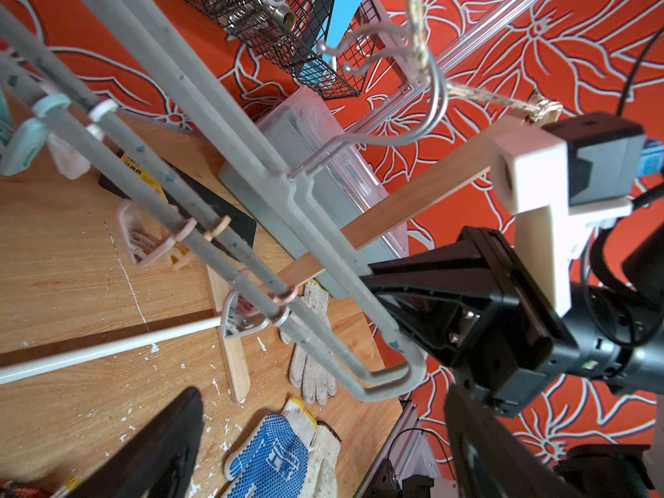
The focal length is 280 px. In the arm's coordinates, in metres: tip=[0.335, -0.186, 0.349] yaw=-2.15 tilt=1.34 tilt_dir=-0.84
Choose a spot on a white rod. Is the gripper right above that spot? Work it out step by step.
White rod: at (22, 372)
Where the gripper would land: (60, 477)
Gap right in the picture ~ -0.070 m
Gap up in the picture ~ 0.067 m
Picture right, in the arm's axes = (cos(yaw), sin(yaw)) = (cos(-2.15), sin(-2.15)) = (-0.547, -0.837)
Picture up, in the arm's axes = (-sin(yaw), cos(yaw)) = (0.837, -0.547)
Move = gap right * picture right + gap up * picture up = -0.070 * (-0.547, -0.837) + 0.067 * (0.837, -0.547) = (0.094, 0.022) m
Target = tip + move = (0.335, -0.186) + (0.094, 0.022) = (0.429, -0.164) m
Length of the move = sqrt(0.094**2 + 0.022**2) = 0.097 m
Lined up (within 0.02 m)? 0.097 >= 0.02, so no
